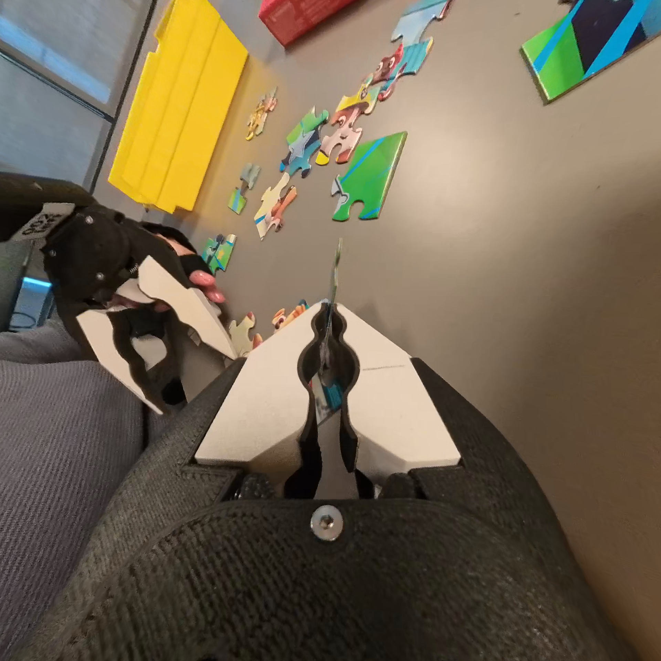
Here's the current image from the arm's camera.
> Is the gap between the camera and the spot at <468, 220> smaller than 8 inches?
Yes.
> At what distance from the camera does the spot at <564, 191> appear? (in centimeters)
11.5 centimeters.
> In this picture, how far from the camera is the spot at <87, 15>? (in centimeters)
190.5 centimeters.
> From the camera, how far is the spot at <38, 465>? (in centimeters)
22.3 centimeters.
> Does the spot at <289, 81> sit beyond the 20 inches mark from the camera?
No.
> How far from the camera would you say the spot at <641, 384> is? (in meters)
0.090 meters.
